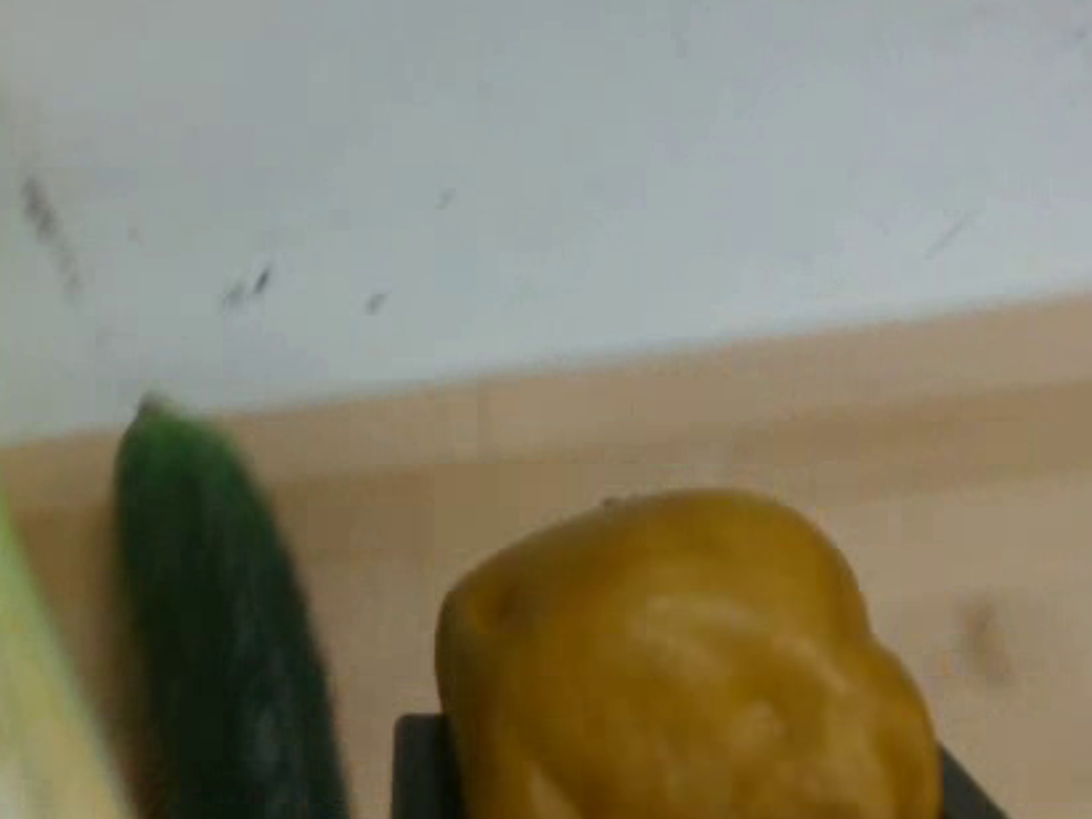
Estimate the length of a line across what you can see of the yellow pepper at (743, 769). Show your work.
Actual size ≈ 4.4 cm
Opposite edges: (466, 791), (936, 754)
Apparent size = √((936 - 466)² + (791 - 754)²) = 471 px
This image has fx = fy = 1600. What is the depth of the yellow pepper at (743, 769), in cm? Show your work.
Distance = focal length × actual size / apparent size = 1600 × 4.4 / 471 = 14.9 cm
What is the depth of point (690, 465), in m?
0.375
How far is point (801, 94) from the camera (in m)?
0.416
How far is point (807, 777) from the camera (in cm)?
14.2
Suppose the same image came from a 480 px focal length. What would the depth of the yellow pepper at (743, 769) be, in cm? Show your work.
Distance = focal length × actual size / apparent size = 480 × 4.4 / 471 = 4.5 cm
